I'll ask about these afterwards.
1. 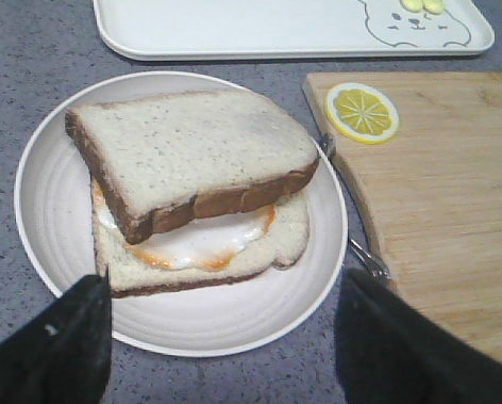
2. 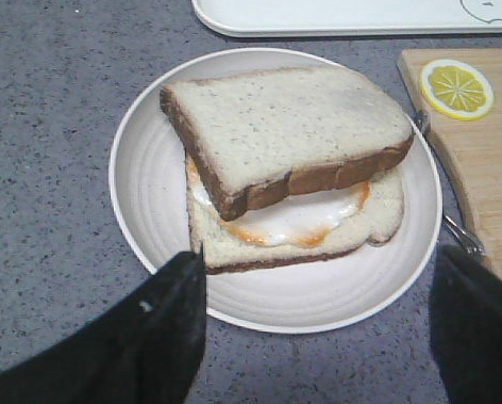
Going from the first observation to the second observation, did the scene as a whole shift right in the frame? yes
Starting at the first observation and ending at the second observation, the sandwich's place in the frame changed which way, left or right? right
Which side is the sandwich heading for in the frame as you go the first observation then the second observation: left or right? right
